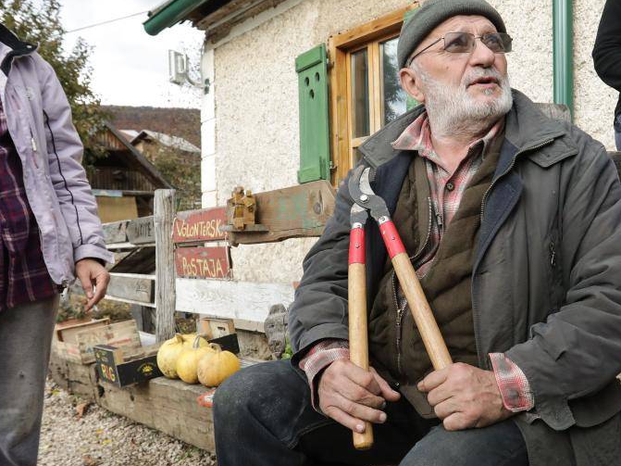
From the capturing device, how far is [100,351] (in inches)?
164

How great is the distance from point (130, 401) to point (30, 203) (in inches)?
89.9

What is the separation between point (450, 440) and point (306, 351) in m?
0.44

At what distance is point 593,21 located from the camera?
13.6ft

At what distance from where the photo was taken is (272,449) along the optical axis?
1.67 m

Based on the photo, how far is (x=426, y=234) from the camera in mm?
1738

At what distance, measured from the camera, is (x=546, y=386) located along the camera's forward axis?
137cm

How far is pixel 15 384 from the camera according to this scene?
2314mm

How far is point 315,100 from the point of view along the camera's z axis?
6.30 m

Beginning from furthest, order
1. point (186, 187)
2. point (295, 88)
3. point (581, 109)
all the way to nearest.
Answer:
point (186, 187) > point (295, 88) > point (581, 109)

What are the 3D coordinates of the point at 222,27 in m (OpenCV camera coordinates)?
(-0.89, -2.22, 7.80)

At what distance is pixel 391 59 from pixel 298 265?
2101 mm

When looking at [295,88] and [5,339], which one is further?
[295,88]

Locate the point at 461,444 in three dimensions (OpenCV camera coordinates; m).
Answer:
(0.33, 0.45, 1.40)

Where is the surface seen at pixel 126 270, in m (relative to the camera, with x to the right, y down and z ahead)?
(-1.62, 0.35, 6.53)

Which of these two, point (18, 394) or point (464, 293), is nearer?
point (464, 293)

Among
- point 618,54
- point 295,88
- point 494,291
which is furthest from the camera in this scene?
point 295,88

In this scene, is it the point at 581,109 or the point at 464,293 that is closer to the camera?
the point at 464,293

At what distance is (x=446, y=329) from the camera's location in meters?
1.63

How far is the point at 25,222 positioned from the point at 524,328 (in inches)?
62.9

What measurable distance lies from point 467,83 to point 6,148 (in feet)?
4.79

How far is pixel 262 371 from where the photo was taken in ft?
5.88

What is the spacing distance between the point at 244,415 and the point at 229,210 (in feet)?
6.00
